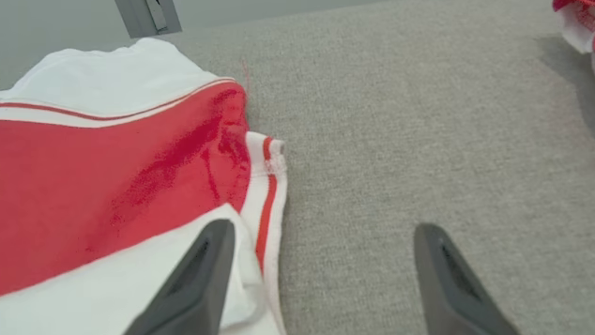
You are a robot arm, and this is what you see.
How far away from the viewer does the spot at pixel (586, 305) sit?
about 0.125 m

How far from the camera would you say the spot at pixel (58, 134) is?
about 0.218 m

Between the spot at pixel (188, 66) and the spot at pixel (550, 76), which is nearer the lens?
the spot at pixel (550, 76)

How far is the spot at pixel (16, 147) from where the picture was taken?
about 0.213 m

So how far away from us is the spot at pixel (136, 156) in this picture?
about 0.195 m

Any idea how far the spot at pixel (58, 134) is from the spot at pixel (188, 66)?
about 0.078 m

